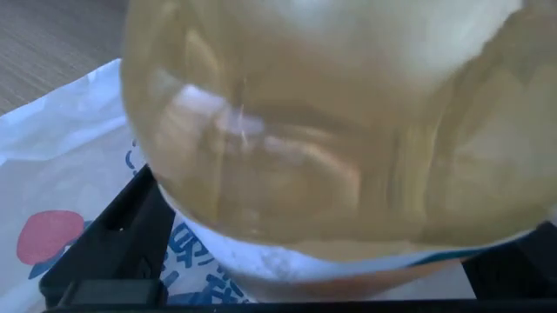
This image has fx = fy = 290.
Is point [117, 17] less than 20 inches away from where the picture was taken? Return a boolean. True
